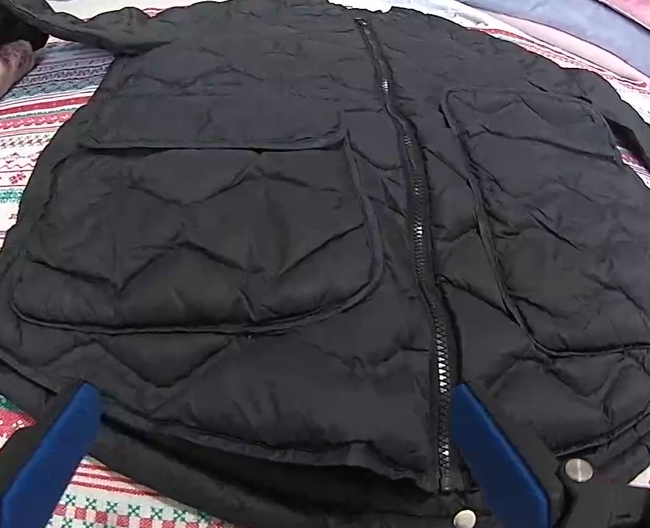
- What margin of depth does the point at x=33, y=38 have over the point at x=517, y=370 in centimetres? Number only.
= 17.8
- How far is the point at x=405, y=185 from where the picture was taken in centimetres? Number only.
= 29.5
- Which is nearer in depth, the point at x=194, y=322 or the black quilted jacket at x=289, y=221?
= point at x=194, y=322
- How far away does the point at x=78, y=304 sit from the point where this was shot in centimetres? Number only.
= 19.4
